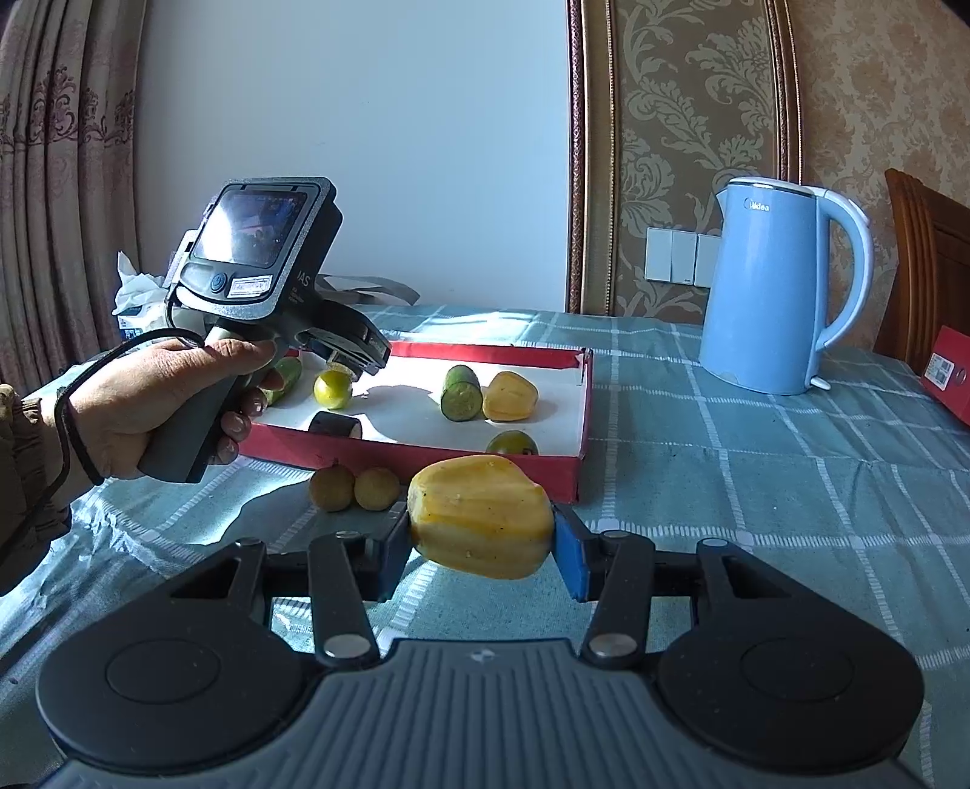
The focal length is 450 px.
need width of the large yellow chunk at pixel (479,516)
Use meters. 0.040
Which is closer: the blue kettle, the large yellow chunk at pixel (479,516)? large yellow chunk
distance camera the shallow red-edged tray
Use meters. 0.305
